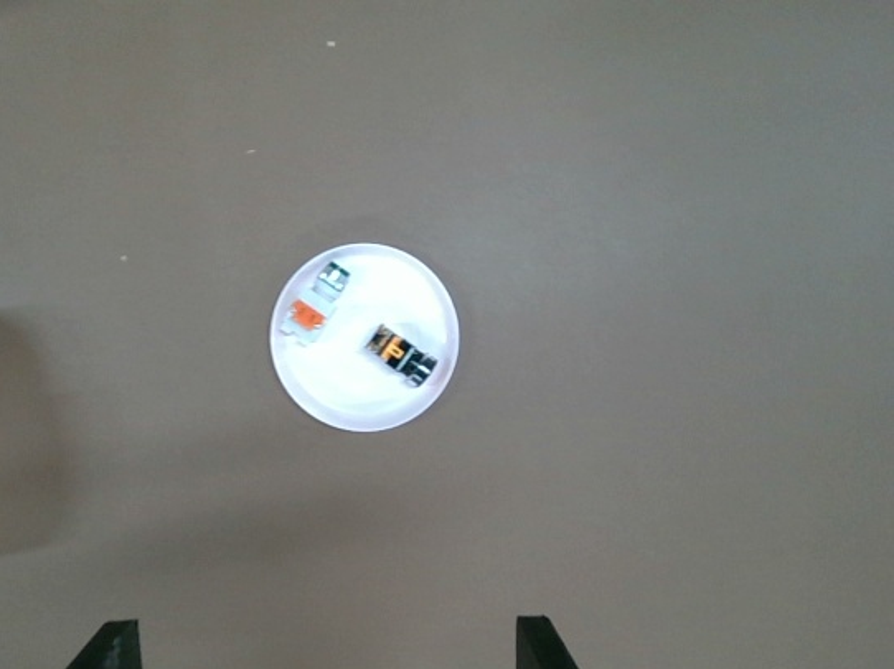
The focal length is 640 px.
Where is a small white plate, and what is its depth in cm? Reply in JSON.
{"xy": [338, 379], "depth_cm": 65.1}
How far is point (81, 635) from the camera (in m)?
0.695
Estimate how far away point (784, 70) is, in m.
0.603
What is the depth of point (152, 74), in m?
0.625
